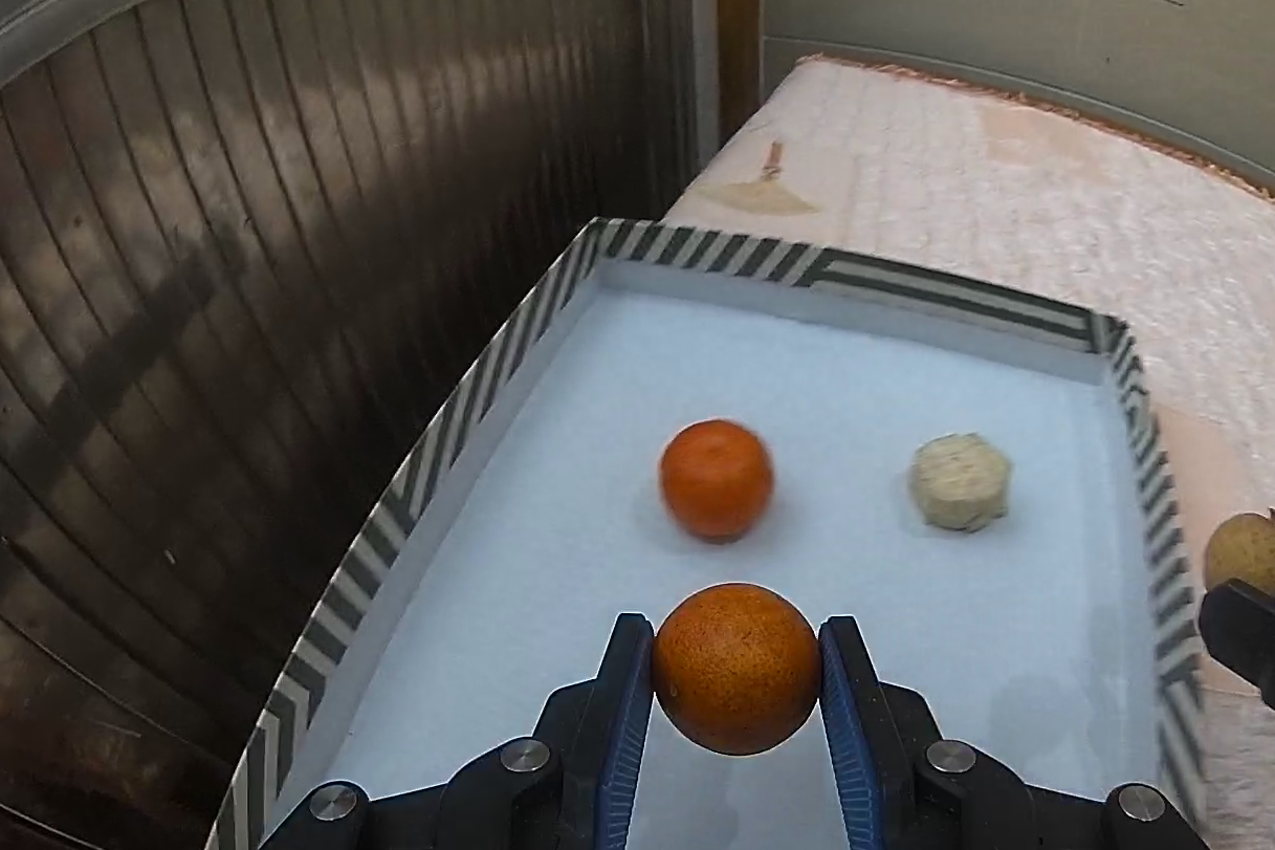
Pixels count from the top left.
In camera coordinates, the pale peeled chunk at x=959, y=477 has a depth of 19 cm.
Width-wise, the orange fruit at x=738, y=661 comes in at 3 cm.
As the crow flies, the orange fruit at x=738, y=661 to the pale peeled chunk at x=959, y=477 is 11 cm.
